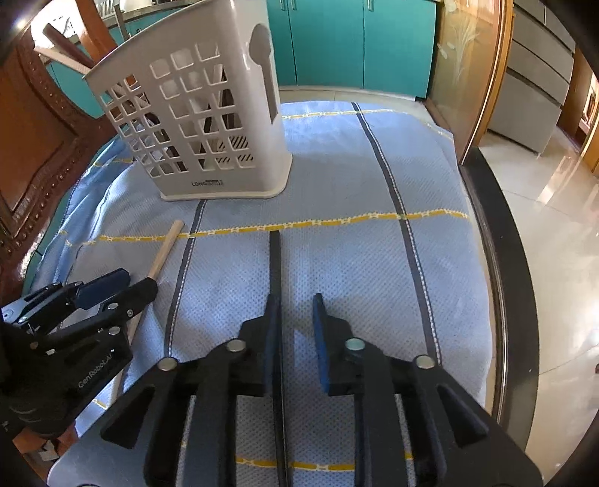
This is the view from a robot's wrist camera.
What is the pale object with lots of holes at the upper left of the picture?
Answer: It is a plastic basket with some items inside it.
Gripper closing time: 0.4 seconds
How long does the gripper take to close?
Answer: The gripper takes 0.4 seconds to close.
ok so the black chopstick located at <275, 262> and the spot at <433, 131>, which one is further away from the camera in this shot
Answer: the spot at <433, 131>
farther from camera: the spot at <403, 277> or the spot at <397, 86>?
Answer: the spot at <397, 86>
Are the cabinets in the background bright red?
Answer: No, they're teal.
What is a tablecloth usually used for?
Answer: It is normally used to cover and protect a table.
